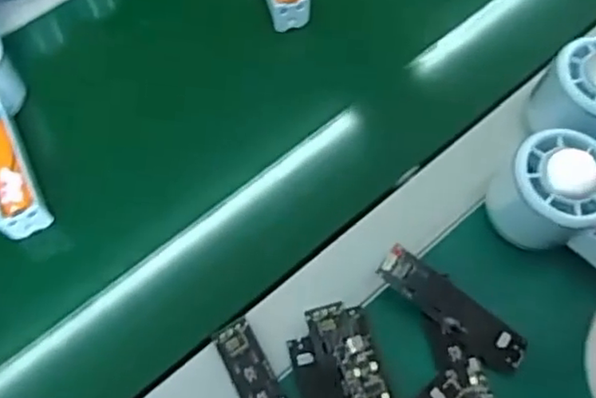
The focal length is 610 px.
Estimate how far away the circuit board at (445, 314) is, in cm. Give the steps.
Endpoints: (386, 256), (520, 363)
Real size: about 9.8 cm
Size in pixels = sqrt((520 - 386)^2 + (363 - 256)^2) = 171 px
Depth = focal length * real size / size in pixels = 610 * 9.8 / 171 = 35.0 cm
